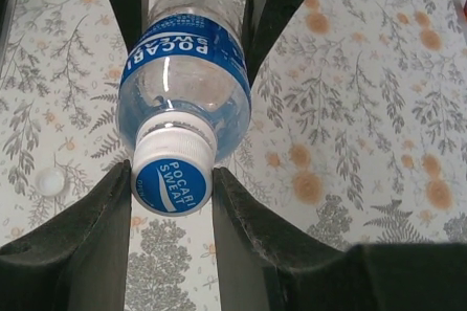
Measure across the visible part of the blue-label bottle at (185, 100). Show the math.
Real size: about 5.8 cm
Edges: (117, 100), (250, 100)
Apparent size = 250 - 117 = 133 px
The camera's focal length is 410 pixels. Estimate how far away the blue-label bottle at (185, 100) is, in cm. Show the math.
Depth = focal length * real size / apparent size = 410 * 5.8 / 133 = 17.9 cm
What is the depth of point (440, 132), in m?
0.593
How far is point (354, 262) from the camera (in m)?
0.040
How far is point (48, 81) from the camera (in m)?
0.492
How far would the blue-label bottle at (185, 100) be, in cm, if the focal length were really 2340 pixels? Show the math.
Depth = focal length * real size / apparent size = 2340 * 5.8 / 133 = 102.0 cm
